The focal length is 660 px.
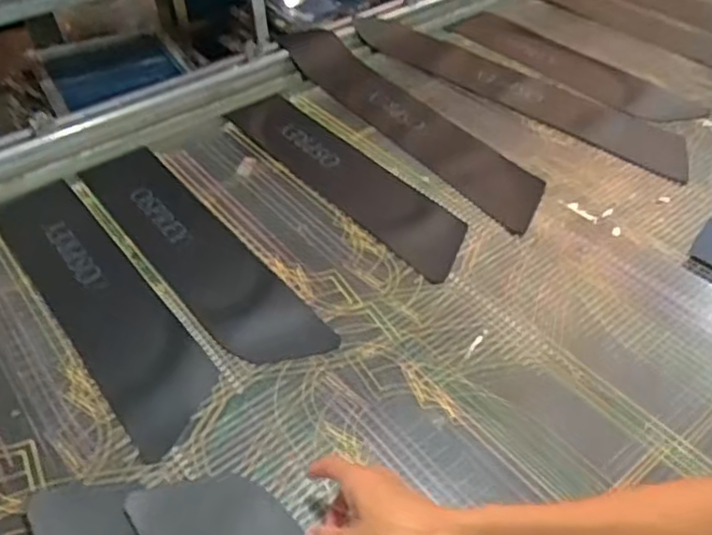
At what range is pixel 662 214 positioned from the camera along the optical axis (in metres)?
0.93

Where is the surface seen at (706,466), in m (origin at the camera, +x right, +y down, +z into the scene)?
(0.344, 0.196, 0.633)

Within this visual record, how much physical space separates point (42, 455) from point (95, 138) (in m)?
0.59

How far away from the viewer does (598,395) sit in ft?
2.32

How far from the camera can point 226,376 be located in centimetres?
75.0

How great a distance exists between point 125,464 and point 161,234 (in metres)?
0.36

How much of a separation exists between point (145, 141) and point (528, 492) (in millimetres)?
831

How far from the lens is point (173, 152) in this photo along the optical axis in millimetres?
1075

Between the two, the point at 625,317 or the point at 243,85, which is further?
the point at 243,85

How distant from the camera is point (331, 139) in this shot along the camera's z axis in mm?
1075

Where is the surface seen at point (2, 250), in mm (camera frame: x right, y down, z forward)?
(-479, -23, 931)

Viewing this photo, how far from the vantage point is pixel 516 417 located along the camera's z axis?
0.69m

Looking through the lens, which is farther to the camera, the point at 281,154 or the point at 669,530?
the point at 281,154

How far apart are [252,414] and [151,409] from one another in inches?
4.38

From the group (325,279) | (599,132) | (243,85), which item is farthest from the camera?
(243,85)

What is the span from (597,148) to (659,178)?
0.353 feet

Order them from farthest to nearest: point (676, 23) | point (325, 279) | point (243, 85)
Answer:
point (676, 23), point (243, 85), point (325, 279)

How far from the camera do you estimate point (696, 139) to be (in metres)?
1.08

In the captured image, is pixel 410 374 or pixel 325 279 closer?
pixel 410 374

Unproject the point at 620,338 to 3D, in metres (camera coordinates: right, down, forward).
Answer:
(0.312, 0.083, 0.764)

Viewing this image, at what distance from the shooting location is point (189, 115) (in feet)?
3.82

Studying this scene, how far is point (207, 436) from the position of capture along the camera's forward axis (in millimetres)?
697

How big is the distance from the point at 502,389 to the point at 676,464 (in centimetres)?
18.6
